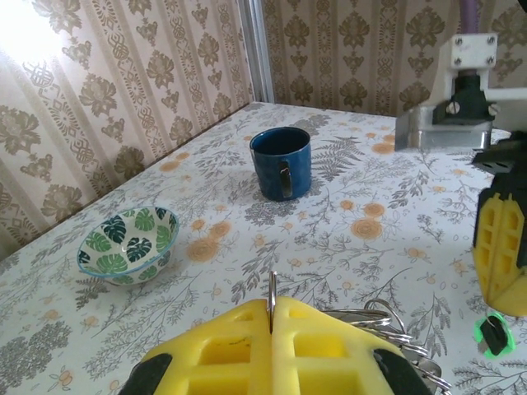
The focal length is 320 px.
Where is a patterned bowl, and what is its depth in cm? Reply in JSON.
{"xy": [128, 248], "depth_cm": 43.5}
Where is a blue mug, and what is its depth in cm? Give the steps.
Pixel: (281, 180)
Edge pixels: (255, 170), (310, 157)
Size in pixels = sqrt((310 - 255)**2 + (170 - 157)**2) = 57 px
Real size ~ 8.1 cm
Distance = focal length * real size / size in pixels = 320 * 8.1 / 57 = 45.5 cm
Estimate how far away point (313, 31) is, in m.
0.725
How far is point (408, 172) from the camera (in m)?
0.506
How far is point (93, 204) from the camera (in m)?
0.570
